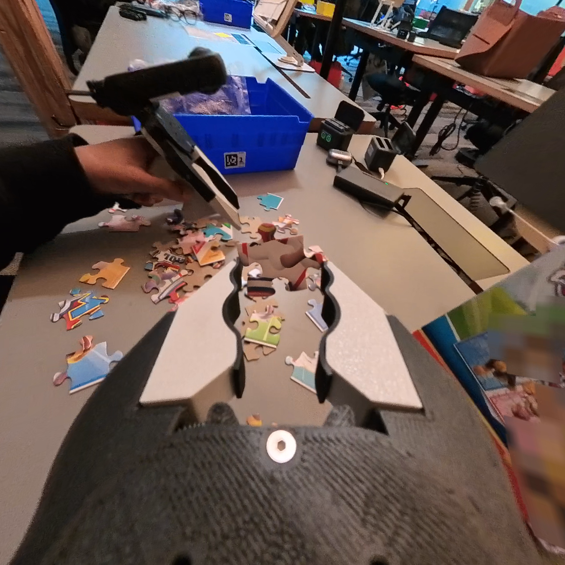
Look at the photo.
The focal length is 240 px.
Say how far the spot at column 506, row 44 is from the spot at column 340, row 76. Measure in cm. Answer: 250.8
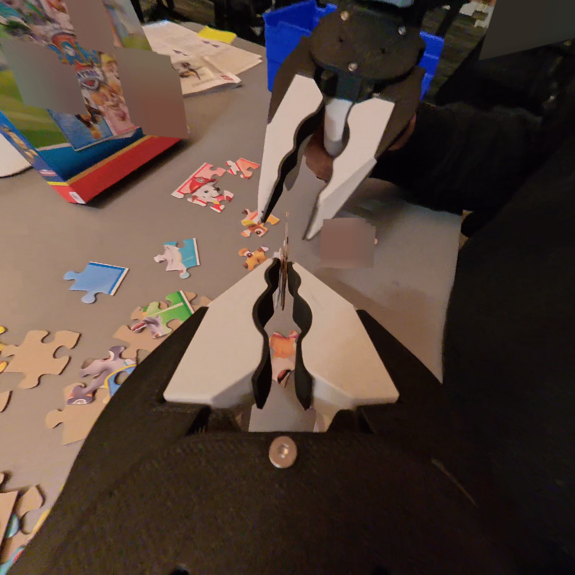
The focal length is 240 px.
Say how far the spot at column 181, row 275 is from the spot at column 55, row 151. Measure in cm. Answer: 16.3
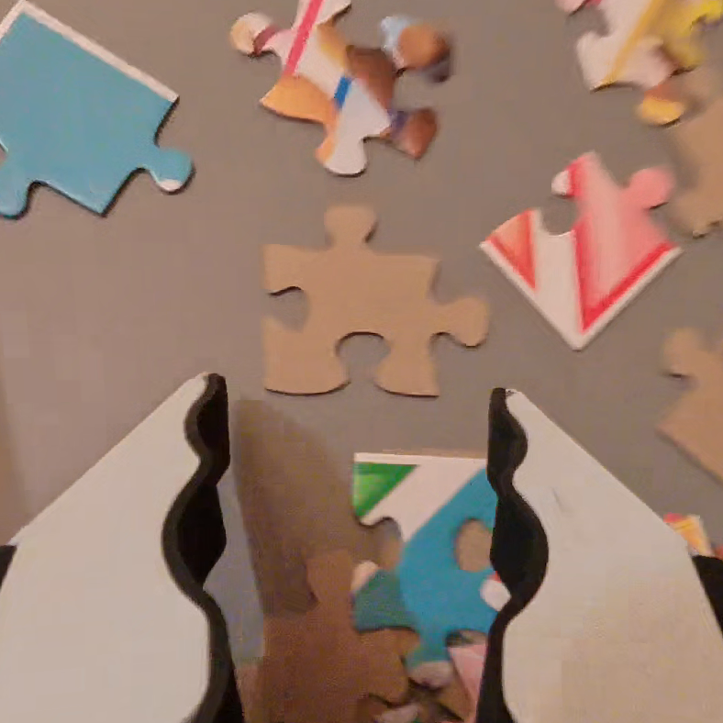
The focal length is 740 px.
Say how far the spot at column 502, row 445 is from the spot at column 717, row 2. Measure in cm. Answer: 15.1
